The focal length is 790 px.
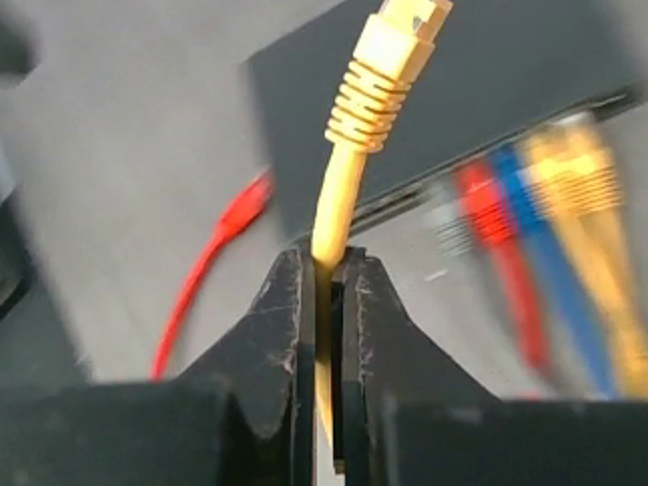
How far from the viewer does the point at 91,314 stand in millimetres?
423

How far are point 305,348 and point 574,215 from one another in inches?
8.58

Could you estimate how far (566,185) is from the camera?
11.49 inches

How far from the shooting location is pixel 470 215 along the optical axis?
0.31 metres

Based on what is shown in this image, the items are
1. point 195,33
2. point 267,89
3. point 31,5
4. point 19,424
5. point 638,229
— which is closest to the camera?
point 19,424

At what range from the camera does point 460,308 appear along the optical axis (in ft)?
1.03

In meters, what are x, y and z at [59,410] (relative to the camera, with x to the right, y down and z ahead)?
(-0.011, 0.007, 0.035)

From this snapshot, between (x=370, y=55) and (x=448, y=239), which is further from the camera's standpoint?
(x=448, y=239)

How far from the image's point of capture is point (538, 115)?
29.1cm

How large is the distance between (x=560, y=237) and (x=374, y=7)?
132 millimetres

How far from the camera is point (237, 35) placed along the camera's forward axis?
418 millimetres

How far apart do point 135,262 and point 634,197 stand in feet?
0.82

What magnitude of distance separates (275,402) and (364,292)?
0.04 m

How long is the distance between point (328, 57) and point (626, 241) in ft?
0.50

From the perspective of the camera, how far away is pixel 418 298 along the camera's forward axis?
0.33 m

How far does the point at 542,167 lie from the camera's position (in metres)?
0.30

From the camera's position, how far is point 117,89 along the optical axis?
1.501 ft

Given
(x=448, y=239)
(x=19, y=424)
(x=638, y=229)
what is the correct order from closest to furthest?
1. (x=19, y=424)
2. (x=638, y=229)
3. (x=448, y=239)

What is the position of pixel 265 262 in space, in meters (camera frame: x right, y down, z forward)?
(-0.027, 0.008, 0.371)

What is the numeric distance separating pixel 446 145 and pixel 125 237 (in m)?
0.20

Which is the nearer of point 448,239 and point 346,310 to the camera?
point 346,310

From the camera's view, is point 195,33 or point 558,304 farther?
point 195,33

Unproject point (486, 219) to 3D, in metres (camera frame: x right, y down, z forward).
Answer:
(0.064, -0.009, 0.309)
